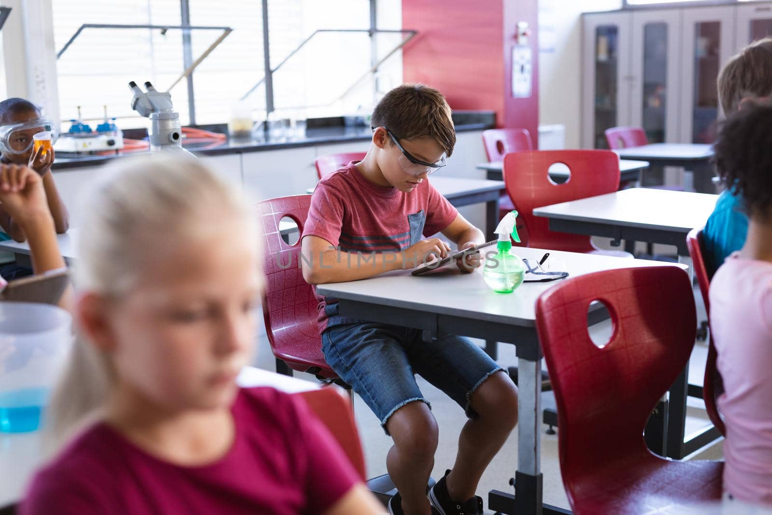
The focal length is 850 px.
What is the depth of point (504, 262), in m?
1.795
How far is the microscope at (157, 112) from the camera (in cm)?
242.2
